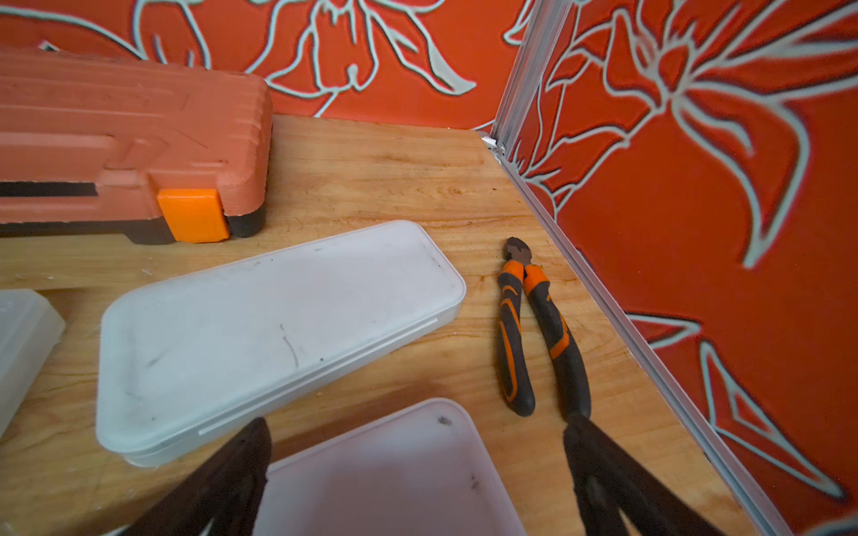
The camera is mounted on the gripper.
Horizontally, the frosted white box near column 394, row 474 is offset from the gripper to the left.
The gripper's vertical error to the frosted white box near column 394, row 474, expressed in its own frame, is 54 mm down.
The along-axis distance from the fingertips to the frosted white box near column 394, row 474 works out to 19 mm.
